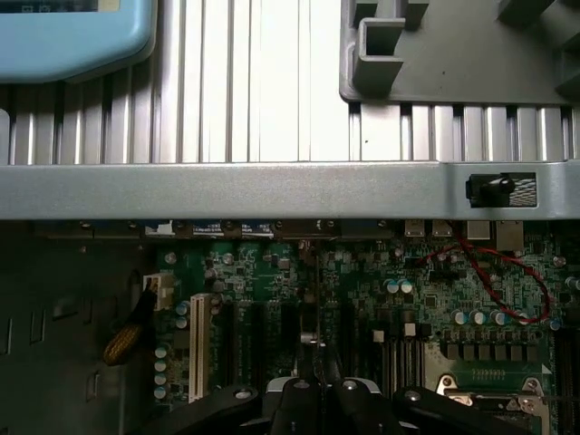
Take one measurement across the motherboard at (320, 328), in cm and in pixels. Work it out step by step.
Actual span ≈ 28.5 cm
Endpoints: (156, 328), (574, 328)
Span in pixels = 574 - 156 = 418 px
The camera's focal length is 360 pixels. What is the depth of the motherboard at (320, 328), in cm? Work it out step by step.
Distance = focal length · actual span / span in pixels = 360 · 28.5 / 418 = 24.5 cm
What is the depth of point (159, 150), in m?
0.280
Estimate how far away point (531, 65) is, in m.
0.266
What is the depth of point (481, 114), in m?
0.272
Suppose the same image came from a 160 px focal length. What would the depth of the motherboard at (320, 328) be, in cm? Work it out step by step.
Distance = focal length · actual span / span in pixels = 160 · 28.5 / 418 = 10.9 cm
